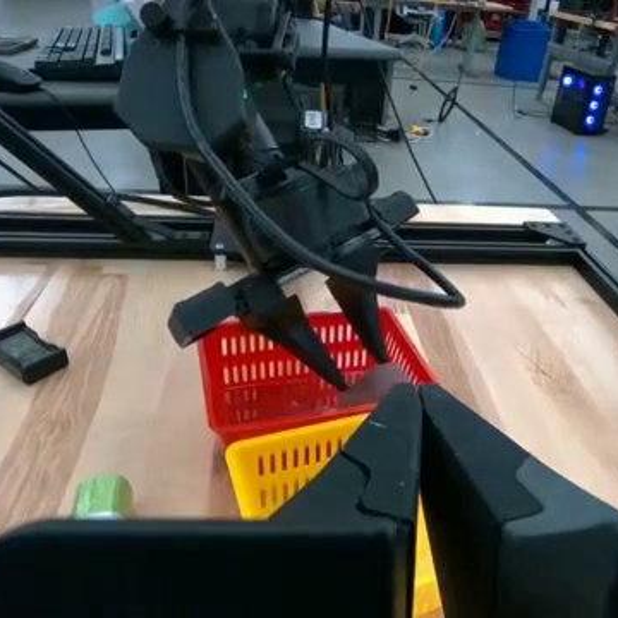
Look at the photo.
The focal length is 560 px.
Q1. Tell the distance of the fingers tips to the red tray @ (280, 368). Use mm. Leave out the unit.
A1. 343

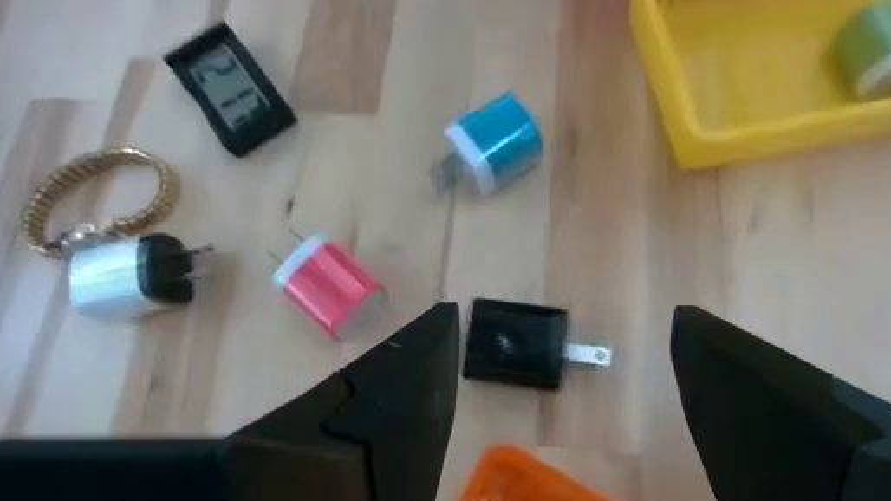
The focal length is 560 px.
Q2. Tell the distance of the fingers tips to the black plug block @ (517, 342). Use mm. Leave out the unit.
A2. 104

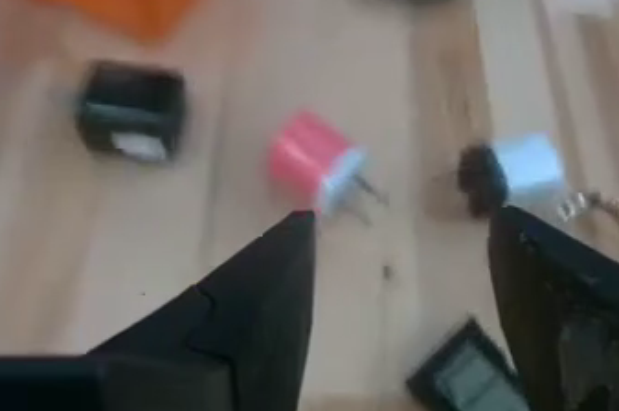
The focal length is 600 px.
Q3. Tell the distance of the fingers tips to the black block @ (131, 111). Use mm. Leave out the unit.
A3. 164

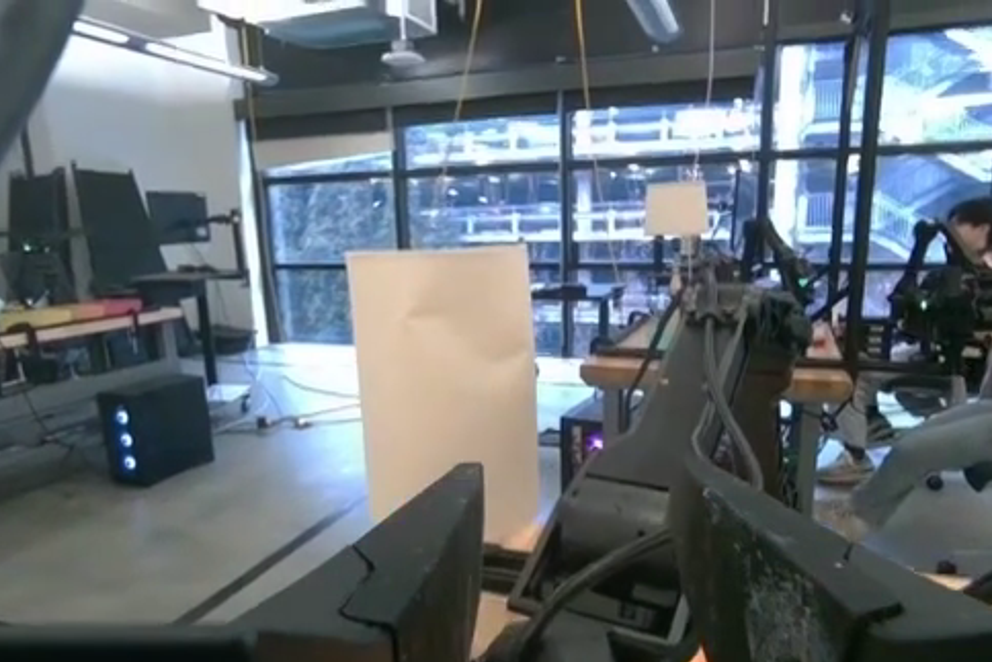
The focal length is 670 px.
Q4. Tell the distance of the fingers tips to the tall white cylinder @ (443, 380). Use mm. Leave out the unit.
A4. 433

